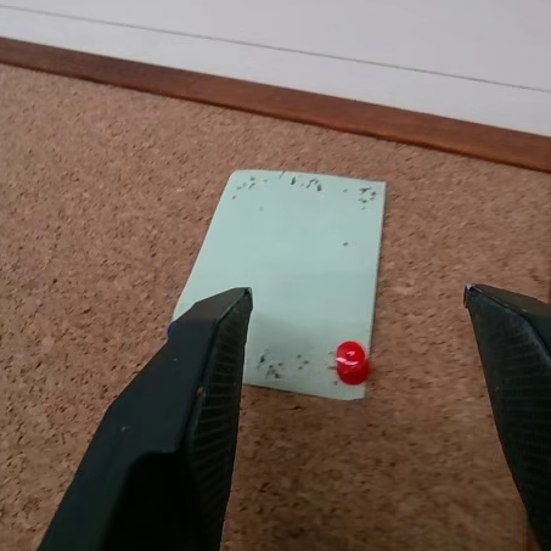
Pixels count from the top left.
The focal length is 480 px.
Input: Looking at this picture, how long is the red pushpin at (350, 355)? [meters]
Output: 0.010 m
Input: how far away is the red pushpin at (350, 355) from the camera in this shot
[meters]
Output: 0.109 m
